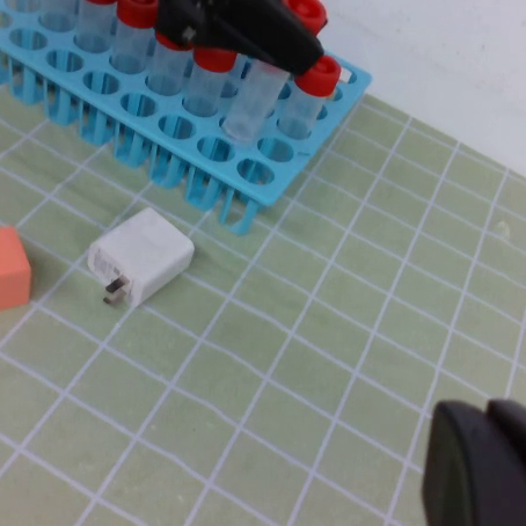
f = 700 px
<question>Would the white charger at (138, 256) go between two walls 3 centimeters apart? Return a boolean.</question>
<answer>false</answer>
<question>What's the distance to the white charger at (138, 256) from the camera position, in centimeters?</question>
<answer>43.2 centimeters</answer>
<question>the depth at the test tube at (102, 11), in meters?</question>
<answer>0.486 meters</answer>
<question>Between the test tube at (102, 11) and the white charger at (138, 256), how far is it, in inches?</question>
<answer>7.1 inches</answer>
